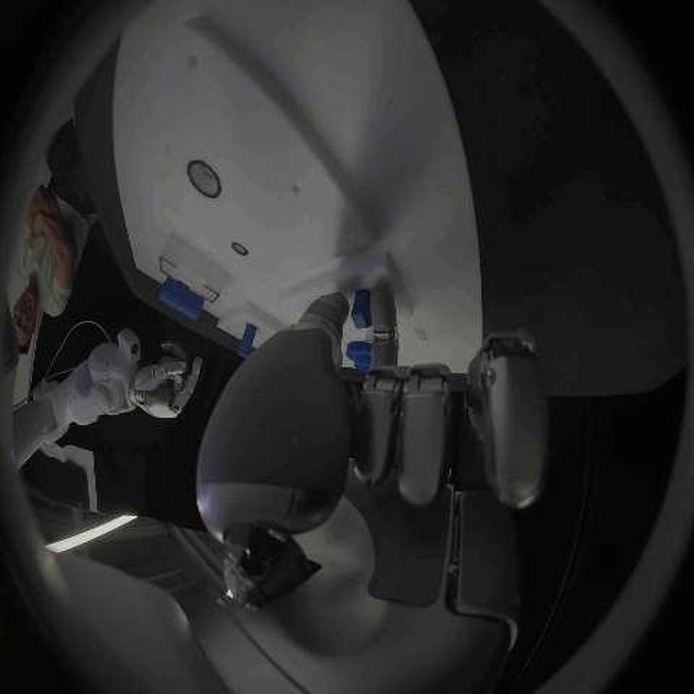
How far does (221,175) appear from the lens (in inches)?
2.79

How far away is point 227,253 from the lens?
0.129m

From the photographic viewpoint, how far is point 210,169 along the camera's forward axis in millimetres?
68

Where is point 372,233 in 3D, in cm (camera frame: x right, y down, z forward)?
(1.1, -4.7, 9.4)

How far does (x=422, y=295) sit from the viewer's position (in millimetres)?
136

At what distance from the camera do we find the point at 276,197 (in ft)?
0.267

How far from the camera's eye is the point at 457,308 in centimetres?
13.5

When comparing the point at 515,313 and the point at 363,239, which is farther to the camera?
the point at 515,313

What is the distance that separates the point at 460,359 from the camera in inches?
8.35

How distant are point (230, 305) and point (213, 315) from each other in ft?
0.363

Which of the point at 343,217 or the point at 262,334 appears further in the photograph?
the point at 262,334

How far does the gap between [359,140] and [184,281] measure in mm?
207

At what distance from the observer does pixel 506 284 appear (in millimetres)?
103

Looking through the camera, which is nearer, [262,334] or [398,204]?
[398,204]

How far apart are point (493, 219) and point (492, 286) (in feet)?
0.163

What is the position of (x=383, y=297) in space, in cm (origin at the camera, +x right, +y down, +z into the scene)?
(2.1, -2.6, 12.2)

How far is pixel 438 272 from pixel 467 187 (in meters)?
0.051

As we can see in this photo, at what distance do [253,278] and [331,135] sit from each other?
0.138 metres

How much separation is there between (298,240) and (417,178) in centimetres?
7.0

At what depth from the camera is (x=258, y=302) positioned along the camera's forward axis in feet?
0.704

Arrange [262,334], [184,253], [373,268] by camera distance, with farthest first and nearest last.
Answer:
[262,334], [184,253], [373,268]

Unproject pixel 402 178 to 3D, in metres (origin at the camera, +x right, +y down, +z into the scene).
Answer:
(0.022, -0.058, 0.070)

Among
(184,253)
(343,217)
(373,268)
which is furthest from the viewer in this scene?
(184,253)
